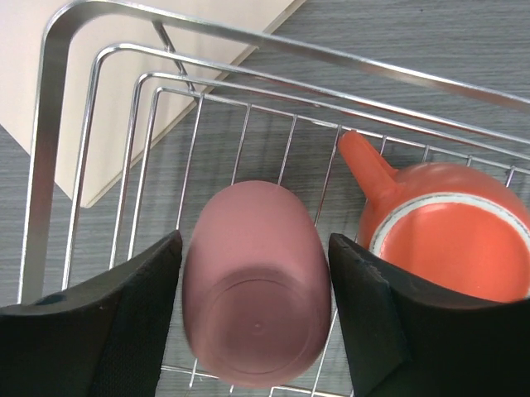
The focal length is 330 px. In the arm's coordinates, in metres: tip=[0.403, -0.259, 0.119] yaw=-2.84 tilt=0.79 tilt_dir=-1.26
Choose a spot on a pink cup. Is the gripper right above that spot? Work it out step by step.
Pink cup: pixel (257, 314)
Going straight down, the gripper lands at: (258, 240)
Gap right in the image ≈ 0.000 m
Gap up in the image ≈ -0.016 m
Image right, in the arm's axes = (cos(yaw), sin(yaw)) = (cos(-2.84), sin(-2.84)) = (-0.955, -0.297)
Image up, in the arm's axes = (-sin(yaw), cos(yaw)) = (0.297, -0.955)
Move = gap right × image right + gap up × image up = 0.000 × (-0.955, -0.297) + (-0.016) × (0.297, -0.955) = (-0.005, 0.015) m
New position = tip + move = (0.403, -0.259) + (-0.005, 0.015) = (0.398, -0.244) m
Length of the move = √((-0.005)² + 0.015²) = 0.016 m
Lined up (within 0.02 m)? 0.016 < 0.02, so yes
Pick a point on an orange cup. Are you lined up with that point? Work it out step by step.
Orange cup: pixel (451, 240)
Going straight down, the gripper lands at: (258, 240)
Gap right in the image ≈ 0.071 m
Gap up in the image ≈ 0.006 m
Image right, in the arm's axes = (cos(yaw), sin(yaw)) = (cos(-2.84), sin(-2.84)) = (-0.955, -0.297)
Image up, in the arm's axes = (-sin(yaw), cos(yaw)) = (0.297, -0.955)
Move = gap right × image right + gap up × image up = 0.071 × (-0.955, -0.297) + 0.006 × (0.297, -0.955) = (-0.066, -0.027) m
New position = tip + move = (0.403, -0.259) + (-0.066, -0.027) = (0.337, -0.286) m
Length of the move = √((-0.066)² + (-0.027)²) = 0.071 m
Lined up (within 0.02 m)? 0.071 ≥ 0.02, so no
